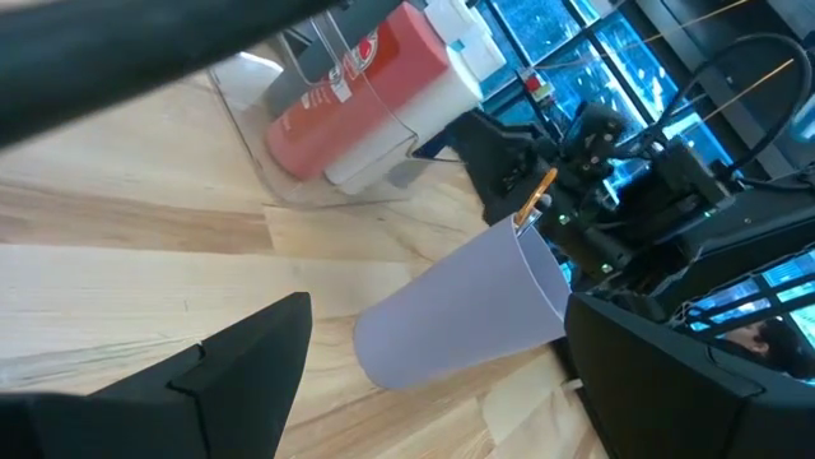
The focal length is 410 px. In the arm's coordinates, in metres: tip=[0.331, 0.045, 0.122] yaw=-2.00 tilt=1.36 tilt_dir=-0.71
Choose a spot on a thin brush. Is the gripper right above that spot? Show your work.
Thin brush: pixel (532, 202)
Where the gripper would land: (171, 443)
Error right in the picture ~ 0.083 m
Error up in the picture ~ 0.127 m
Picture right, in the arm's axes = (cos(yaw), sin(yaw)) = (cos(-2.00), sin(-2.00)) = (-0.416, -0.909)
Picture up, in the arm's axes = (-sin(yaw), cos(yaw)) = (0.909, -0.416)
Move = error right * picture right + error up * picture up = 0.083 * (-0.416, -0.909) + 0.127 * (0.909, -0.416) = (0.081, -0.128) m
New position = tip + move = (0.331, 0.045) + (0.081, -0.128) = (0.412, -0.083) m
Length of the move = sqrt(0.081**2 + (-0.128)**2) = 0.151 m
Lined up (within 0.02 m)? 0.151 >= 0.02, so no
